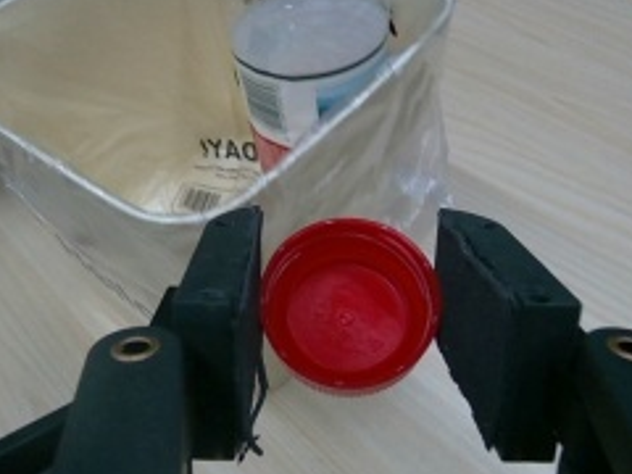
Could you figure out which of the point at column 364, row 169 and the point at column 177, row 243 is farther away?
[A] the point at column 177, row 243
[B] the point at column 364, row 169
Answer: B
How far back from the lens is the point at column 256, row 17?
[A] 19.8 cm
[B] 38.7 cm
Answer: A
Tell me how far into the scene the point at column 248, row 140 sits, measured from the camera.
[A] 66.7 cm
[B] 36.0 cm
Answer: B
